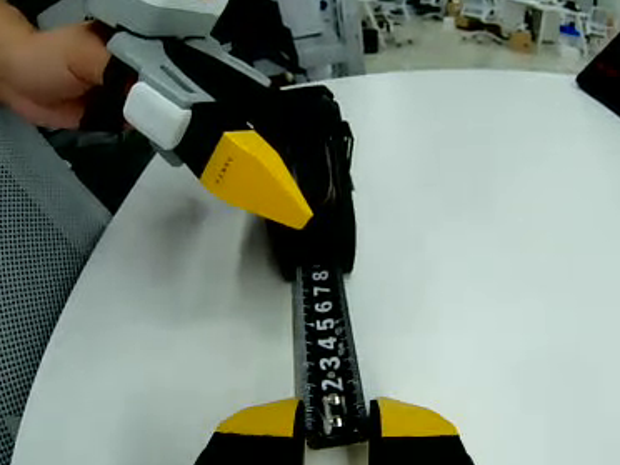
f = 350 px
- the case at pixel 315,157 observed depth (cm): 16.9
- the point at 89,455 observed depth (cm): 12.1
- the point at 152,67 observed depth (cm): 14.1
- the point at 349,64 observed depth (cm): 88.5
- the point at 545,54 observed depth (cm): 306.0
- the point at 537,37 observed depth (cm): 323.4
